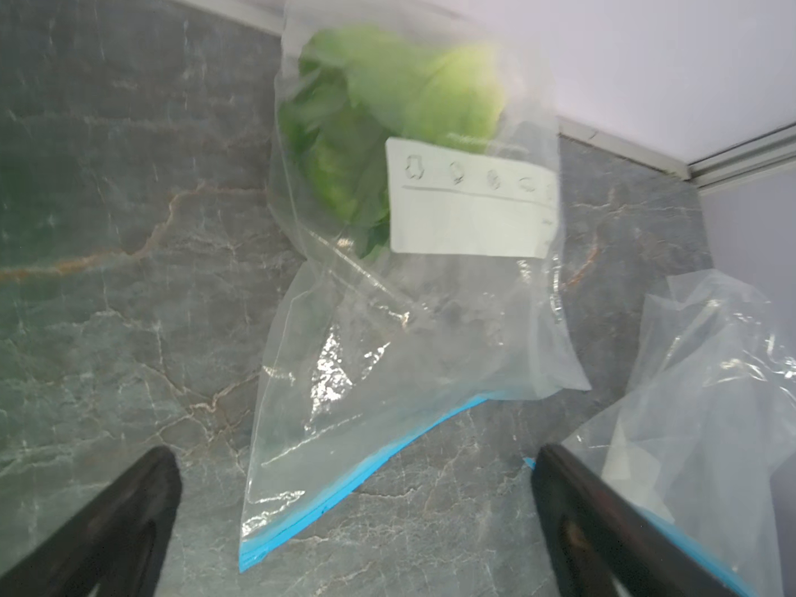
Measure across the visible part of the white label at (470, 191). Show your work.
Real size ≈ 5.2 cm
Edge pixels: (469, 254), (472, 154)
Apparent size = sqrt((472 - 469)^2 + (254 - 154)^2) = 100 px
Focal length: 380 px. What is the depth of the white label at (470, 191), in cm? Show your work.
Depth = focal length * real size / apparent size = 380 * 5.2 / 100 = 19.8 cm
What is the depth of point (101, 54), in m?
0.24
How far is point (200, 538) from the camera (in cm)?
20.7
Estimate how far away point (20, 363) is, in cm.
19.3
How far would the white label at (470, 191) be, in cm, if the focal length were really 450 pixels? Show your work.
Depth = focal length * real size / apparent size = 450 * 5.2 / 100 = 23.4 cm
